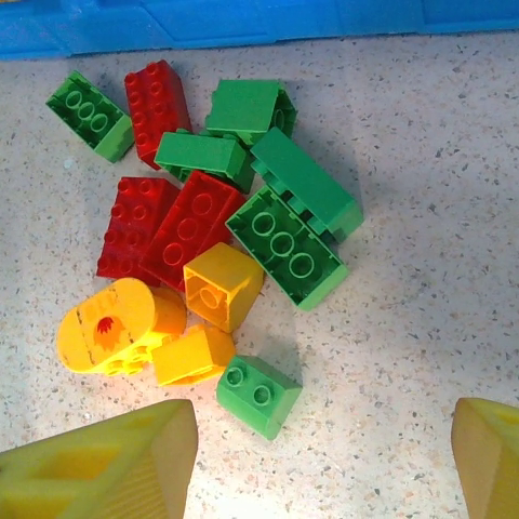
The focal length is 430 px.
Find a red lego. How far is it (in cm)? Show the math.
Position in the image: (158, 108)
Edges: (132, 119), (186, 109)
Size in pixels = √((186 − 132)² + (119 − 109)²) = 55 px
Actual size ≈ 3.4 cm
Distance from the camera = focal length × actual size ÷ size in pixels = 430 × 3.4 ÷ 55 = 26.6 cm
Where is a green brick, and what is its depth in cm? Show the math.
Position in the image: (292, 254)
Edges: (243, 206), (328, 292)
Size in pixels = √((328 − 243)² + (292 − 206)²) = 121 px
Actual size ≈ 6.7 cm
Distance from the camera = focal length × actual size ÷ size in pixels = 430 × 6.7 ÷ 121 = 23.8 cm
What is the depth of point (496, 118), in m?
0.228
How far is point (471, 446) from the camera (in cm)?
8.3
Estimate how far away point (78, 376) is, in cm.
25.7
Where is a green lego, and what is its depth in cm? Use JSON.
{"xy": [254, 391], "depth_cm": 19.3}
